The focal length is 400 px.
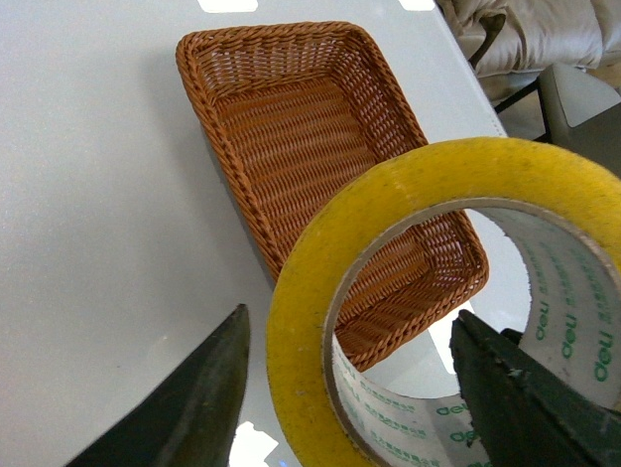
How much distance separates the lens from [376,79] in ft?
1.531

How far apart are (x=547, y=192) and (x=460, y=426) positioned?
0.256 feet

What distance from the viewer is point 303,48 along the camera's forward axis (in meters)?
0.446

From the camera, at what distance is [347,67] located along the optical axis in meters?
0.487

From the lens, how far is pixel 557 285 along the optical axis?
120 millimetres

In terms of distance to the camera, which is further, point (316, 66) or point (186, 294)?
point (316, 66)

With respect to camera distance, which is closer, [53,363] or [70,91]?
[53,363]

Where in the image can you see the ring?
(392,193)

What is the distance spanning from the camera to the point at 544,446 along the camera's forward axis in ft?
0.217

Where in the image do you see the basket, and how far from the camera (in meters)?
(283, 123), 0.445 meters

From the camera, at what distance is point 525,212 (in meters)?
0.092

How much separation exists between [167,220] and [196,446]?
325mm

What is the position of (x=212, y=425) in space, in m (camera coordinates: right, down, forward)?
(-0.018, 0.036, 0.074)

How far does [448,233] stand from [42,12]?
477mm

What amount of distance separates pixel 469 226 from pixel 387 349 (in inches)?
7.18

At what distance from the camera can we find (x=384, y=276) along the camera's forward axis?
430 mm

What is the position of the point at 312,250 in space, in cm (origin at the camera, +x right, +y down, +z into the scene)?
(0.1, 0.4, 9.3)

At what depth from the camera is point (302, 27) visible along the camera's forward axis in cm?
42.9

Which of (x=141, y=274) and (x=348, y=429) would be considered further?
(x=141, y=274)
